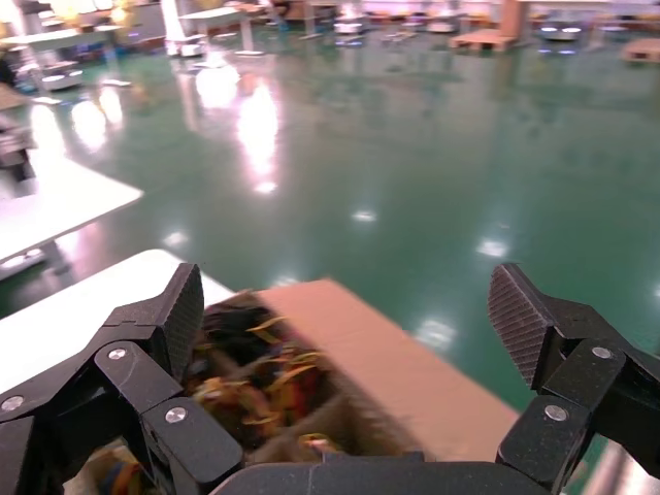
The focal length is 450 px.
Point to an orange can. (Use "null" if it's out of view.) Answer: null
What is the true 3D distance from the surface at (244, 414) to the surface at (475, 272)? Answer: 1836mm or so.
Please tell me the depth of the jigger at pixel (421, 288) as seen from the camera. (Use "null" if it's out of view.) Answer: null
